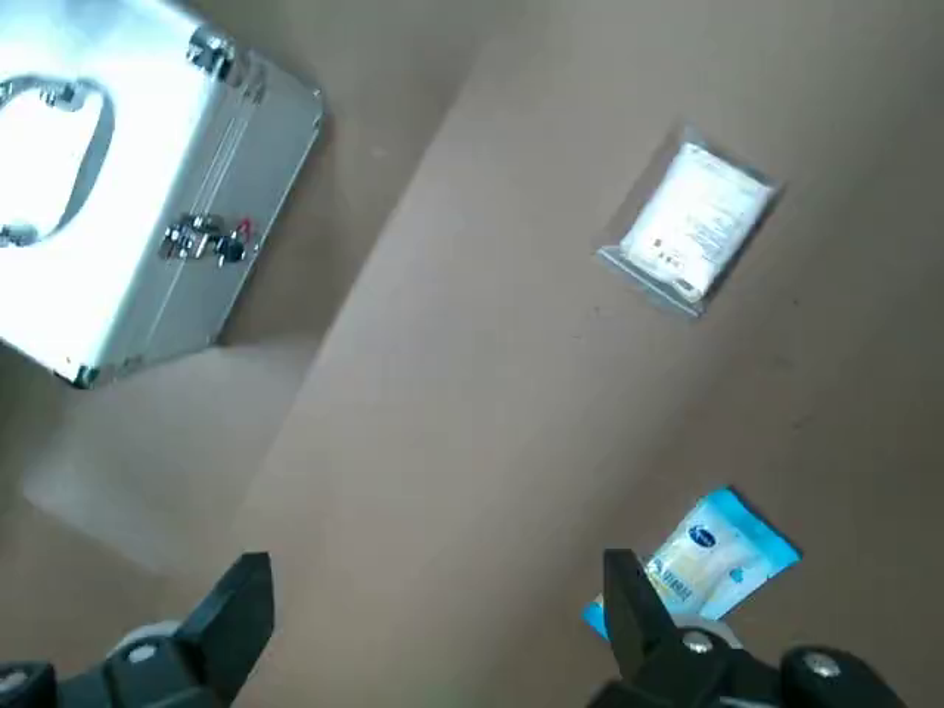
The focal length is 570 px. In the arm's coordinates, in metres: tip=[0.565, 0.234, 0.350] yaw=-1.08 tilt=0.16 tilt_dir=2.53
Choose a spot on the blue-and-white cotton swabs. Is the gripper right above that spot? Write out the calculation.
Blue-and-white cotton swabs: at (705, 564)
Going straight down, the gripper lands at: (522, 346)
Offset right in the image ≈ 0.161 m
Offset up in the image ≈ -0.190 m
Image right, in the arm's axes = (cos(yaw), sin(yaw)) = (cos(-1.08), sin(-1.08)) = (0.471, -0.882)
Image up, in the arm's axes = (-sin(yaw), cos(yaw)) = (0.882, 0.471)
Move = offset right × image right + offset up × image up = 0.161 × (0.471, -0.882) + (-0.190) × (0.882, 0.471) = (-0.092, -0.231) m
Goal = tip + move = (0.565, 0.234) + (-0.092, -0.231) = (0.473, 0.003) m
Distance to move = √((-0.092)² + (-0.231)²) = 0.249 m
Lined up (within 0.02 m)? 0.249 ≥ 0.02, so no
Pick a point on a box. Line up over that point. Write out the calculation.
Box: at (133, 221)
Going straight down, the gripper lands at: (522, 346)
Offset right in the image ≈ -0.231 m
Offset up in the image ≈ 0.101 m
Image right, in the arm's axes = (cos(yaw), sin(yaw)) = (cos(-1.08), sin(-1.08)) = (0.471, -0.882)
Image up, in the arm's axes = (-sin(yaw), cos(yaw)) = (0.882, 0.471)
Move = offset right × image right + offset up × image up = -0.231 × (0.471, -0.882) + 0.101 × (0.882, 0.471) = (-0.020, 0.251) m
Goal = tip + move = (0.565, 0.234) + (-0.020, 0.251) = (0.545, 0.485) m
Distance to move = √((-0.020)² + 0.251²) = 0.252 m
Lined up already (within 0.02 m)? 0.252 ≥ 0.02, so no
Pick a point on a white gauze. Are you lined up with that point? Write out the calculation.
White gauze: at (691, 224)
Going straight down, the gripper lands at: (522, 346)
Offset right in the image ≈ 0.128 m
Offset up in the image ≈ 0.098 m
Image right, in the arm's axes = (cos(yaw), sin(yaw)) = (cos(-1.08), sin(-1.08)) = (0.471, -0.882)
Image up, in the arm's axes = (-sin(yaw), cos(yaw)) = (0.882, 0.471)
Move = offset right × image right + offset up × image up = 0.128 × (0.471, -0.882) + 0.098 × (0.882, 0.471) = (0.147, -0.067) m
Goal = tip + move = (0.565, 0.234) + (0.147, -0.067) = (0.712, 0.167) m
Distance to move = √(0.147² + (-0.067)²) = 0.162 m
Lined up (within 0.02 m)? 0.162 ≥ 0.02, so no
